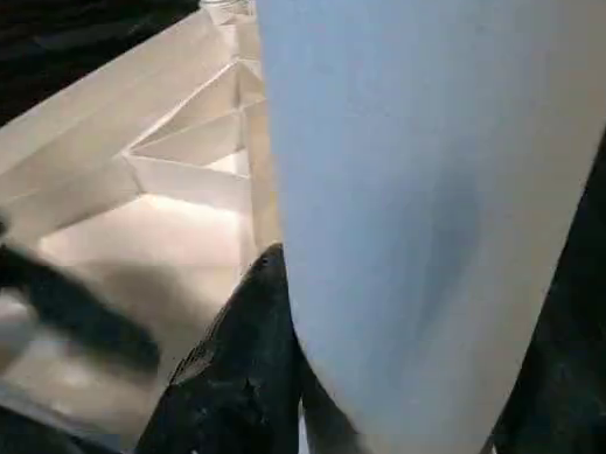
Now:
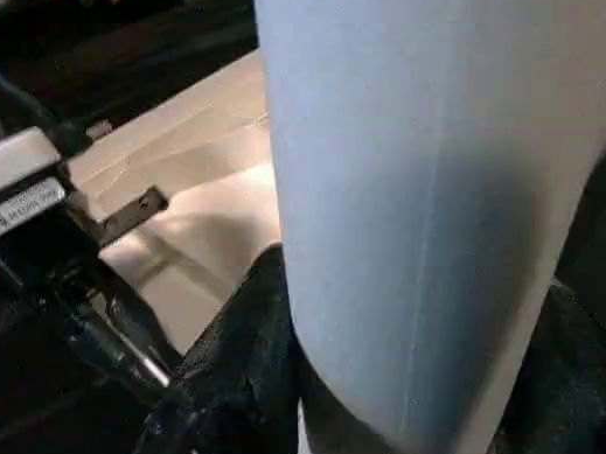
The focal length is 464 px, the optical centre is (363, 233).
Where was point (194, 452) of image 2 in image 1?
on the gripper
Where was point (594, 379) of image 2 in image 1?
on the gripper
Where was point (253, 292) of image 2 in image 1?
on the gripper
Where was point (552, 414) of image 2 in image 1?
on the gripper
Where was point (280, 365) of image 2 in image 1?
on the gripper
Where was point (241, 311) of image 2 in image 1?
on the gripper
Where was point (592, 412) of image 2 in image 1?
on the gripper
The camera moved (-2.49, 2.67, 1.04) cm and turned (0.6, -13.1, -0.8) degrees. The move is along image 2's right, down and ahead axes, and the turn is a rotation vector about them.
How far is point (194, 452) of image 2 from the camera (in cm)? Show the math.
In image 1: it moves with the camera, so can't triangulate
Estimated depth ≈ 5.1 cm
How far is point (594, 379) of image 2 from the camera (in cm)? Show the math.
In image 1: it moves with the camera, so can't triangulate
Estimated depth ≈ 5.9 cm
